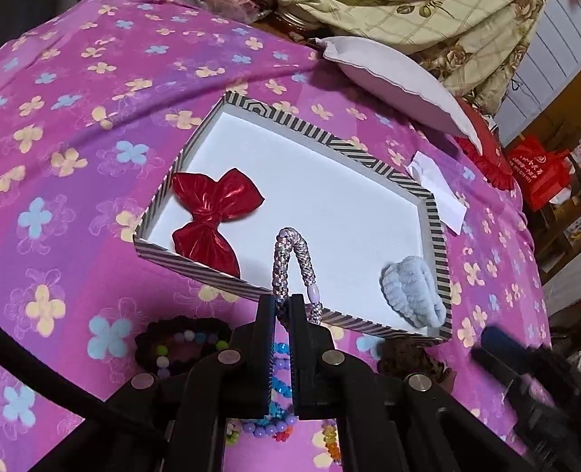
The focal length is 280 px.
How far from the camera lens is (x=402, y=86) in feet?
1.446

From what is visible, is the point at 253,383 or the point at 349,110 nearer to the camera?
the point at 253,383

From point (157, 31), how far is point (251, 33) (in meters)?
0.219

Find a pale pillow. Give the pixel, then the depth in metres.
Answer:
[392, 76], 0.436 metres

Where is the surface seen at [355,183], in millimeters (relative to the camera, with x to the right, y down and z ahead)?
(89, -72, 369)

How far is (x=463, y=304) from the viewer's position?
13.71 inches

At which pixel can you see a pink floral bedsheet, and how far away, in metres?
[56, 117], 0.219 metres

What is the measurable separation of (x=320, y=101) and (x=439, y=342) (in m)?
0.419

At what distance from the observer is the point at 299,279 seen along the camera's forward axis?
0.264 meters

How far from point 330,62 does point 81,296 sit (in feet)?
2.091

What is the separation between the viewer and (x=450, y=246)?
39.9 centimetres

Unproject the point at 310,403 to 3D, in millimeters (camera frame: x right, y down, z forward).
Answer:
(6, 47, 68)

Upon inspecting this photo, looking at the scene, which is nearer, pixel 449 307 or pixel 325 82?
pixel 449 307

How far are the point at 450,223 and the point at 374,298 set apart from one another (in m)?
0.232

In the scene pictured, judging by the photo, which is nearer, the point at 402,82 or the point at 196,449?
the point at 196,449

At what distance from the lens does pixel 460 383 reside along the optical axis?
11.18 inches

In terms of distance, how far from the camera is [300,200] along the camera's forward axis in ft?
1.026

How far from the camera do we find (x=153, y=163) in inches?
10.26

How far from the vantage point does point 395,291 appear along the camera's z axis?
0.285m
